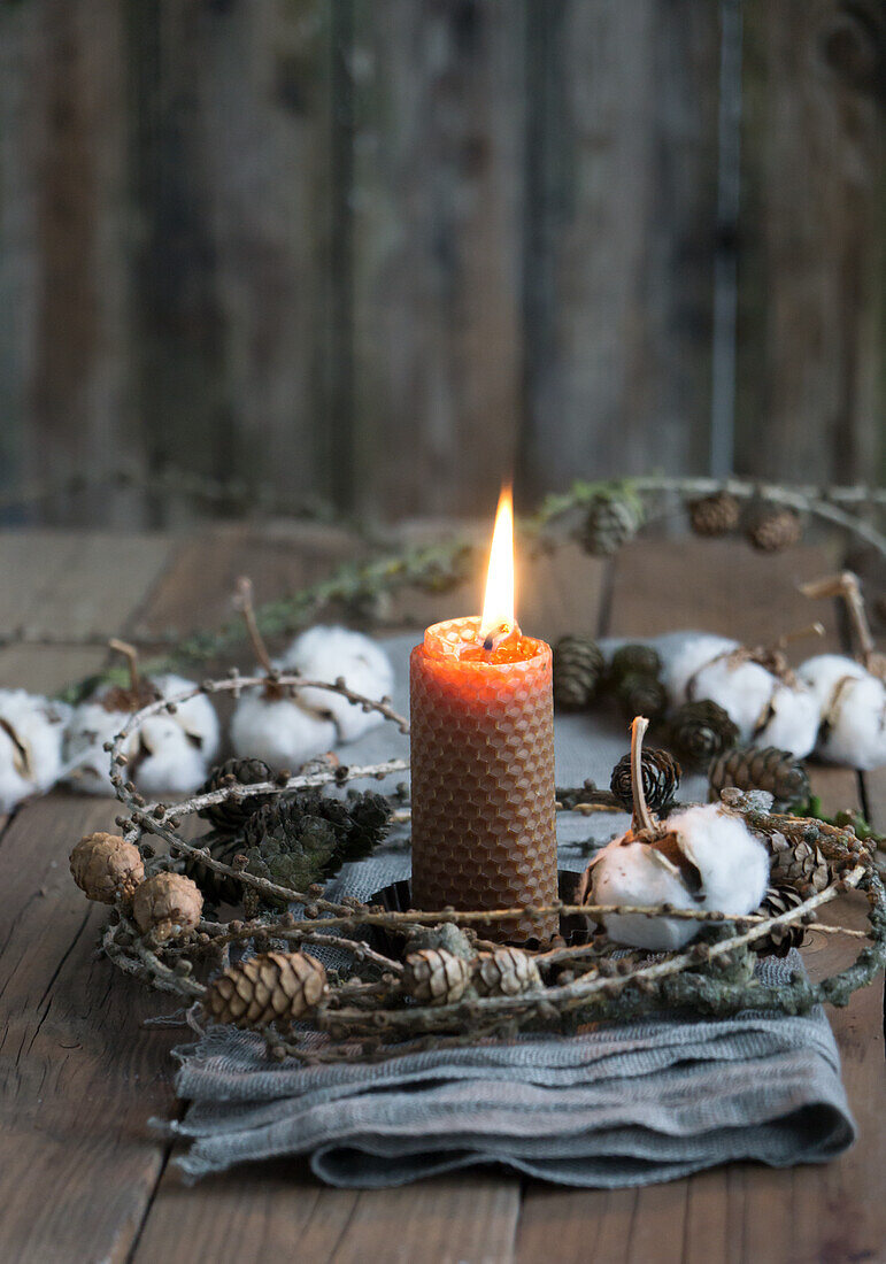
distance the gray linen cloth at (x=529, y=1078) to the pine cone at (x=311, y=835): 13 cm
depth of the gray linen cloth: 58 cm
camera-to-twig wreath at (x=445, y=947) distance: 59 cm
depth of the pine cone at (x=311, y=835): 68 cm
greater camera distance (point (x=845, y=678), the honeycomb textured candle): point (x=845, y=678)
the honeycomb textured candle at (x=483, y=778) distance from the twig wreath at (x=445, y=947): 6 cm
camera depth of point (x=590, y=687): 89 cm
